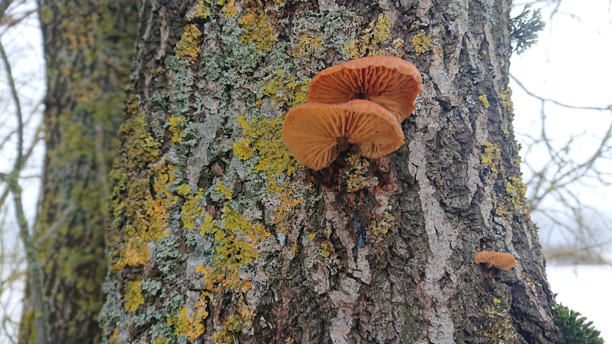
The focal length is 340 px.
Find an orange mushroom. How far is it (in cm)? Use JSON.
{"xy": [339, 131], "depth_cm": 15.5}
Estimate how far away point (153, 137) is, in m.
0.187
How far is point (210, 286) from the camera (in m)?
0.163
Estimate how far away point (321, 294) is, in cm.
15.6
